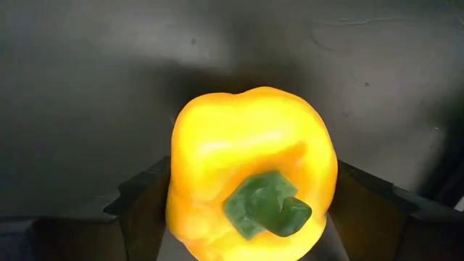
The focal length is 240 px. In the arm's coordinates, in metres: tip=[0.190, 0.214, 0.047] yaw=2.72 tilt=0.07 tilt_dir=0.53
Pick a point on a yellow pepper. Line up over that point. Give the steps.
Yellow pepper: pixel (249, 170)
Where the gripper would land: (254, 170)
Offset right in the picture ~ -0.003 m
Offset up in the picture ~ 0.014 m
Picture right, in the arm's axes = (cos(yaw), sin(yaw)) = (cos(2.72), sin(2.72)) = (-0.912, 0.409)
Picture up, in the arm's axes = (-sin(yaw), cos(yaw)) = (-0.409, -0.912)
Move = offset right * picture right + offset up * picture up = -0.003 * (-0.912, 0.409) + 0.014 * (-0.409, -0.912) = (-0.003, -0.014) m
Goal = tip + move = (0.190, 0.214) + (-0.003, -0.014) = (0.187, 0.200) m
Distance to move = sqrt((-0.003)**2 + (-0.014)**2) = 0.014 m
Lined up before the move (within 0.02 m)? 0.014 < 0.02, so yes
